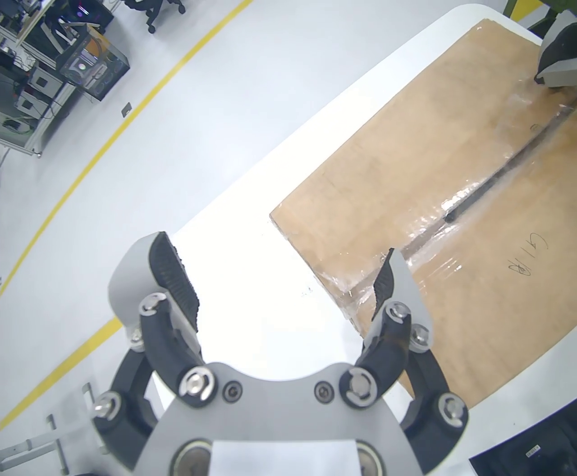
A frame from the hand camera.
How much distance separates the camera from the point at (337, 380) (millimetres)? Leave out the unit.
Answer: 62
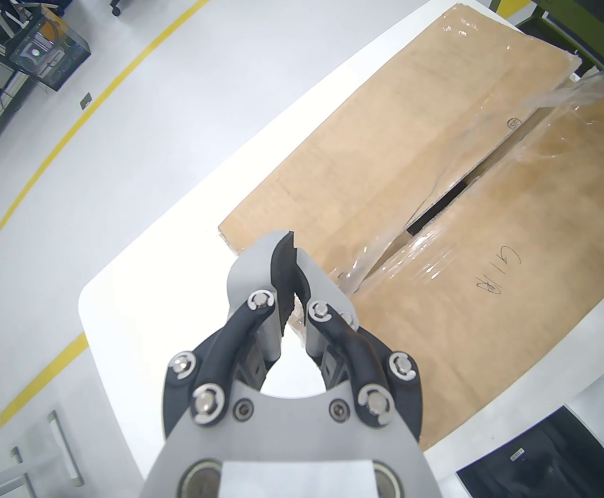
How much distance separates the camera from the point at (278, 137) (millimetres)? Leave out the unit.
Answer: 398
